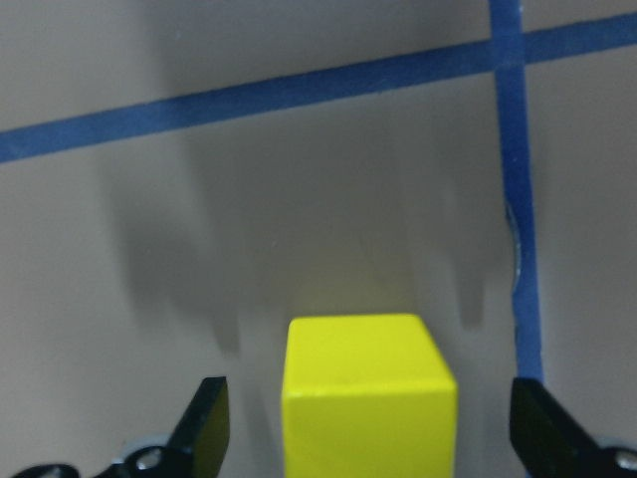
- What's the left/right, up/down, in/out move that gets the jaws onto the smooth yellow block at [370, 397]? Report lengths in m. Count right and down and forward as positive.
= +0.00, +0.00, -0.02
